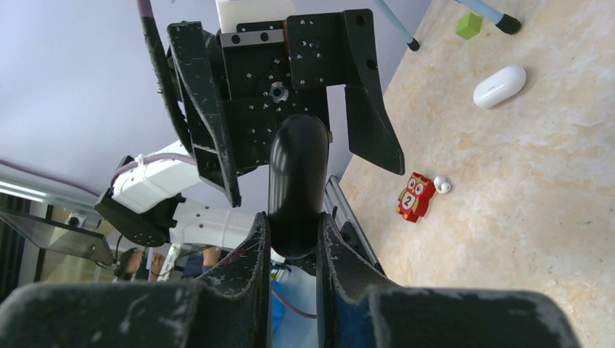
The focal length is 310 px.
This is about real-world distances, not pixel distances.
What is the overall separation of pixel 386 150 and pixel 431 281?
1.004 ft

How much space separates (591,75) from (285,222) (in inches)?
14.31

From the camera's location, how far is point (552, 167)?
317 mm

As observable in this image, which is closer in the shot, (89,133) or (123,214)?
(123,214)

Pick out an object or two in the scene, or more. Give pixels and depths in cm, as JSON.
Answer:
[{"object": "green cube", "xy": [469, 25], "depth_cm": 48.2}, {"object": "red owl toy", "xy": [415, 196], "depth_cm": 47.9}, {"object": "white case", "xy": [500, 86], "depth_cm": 38.4}, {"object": "black charging case", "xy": [297, 175], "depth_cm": 12.1}]

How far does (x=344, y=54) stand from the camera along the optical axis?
219 millimetres

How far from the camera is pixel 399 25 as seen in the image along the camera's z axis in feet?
1.99

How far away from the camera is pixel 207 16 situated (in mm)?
649

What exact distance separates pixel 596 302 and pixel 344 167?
63.3 cm

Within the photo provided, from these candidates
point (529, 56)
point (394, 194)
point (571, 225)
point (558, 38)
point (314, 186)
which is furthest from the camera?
point (394, 194)

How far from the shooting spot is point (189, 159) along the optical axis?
37.3 centimetres

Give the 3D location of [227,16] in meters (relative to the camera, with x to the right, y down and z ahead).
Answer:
(-0.055, -0.109, 0.213)

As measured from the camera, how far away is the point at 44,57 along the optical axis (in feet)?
2.12

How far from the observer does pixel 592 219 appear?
0.888 feet

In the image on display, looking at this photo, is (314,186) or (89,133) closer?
(314,186)

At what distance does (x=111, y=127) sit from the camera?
2.381 ft

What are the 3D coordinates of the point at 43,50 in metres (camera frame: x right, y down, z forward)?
(-0.547, -0.260, 0.641)

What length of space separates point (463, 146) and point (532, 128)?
97 mm
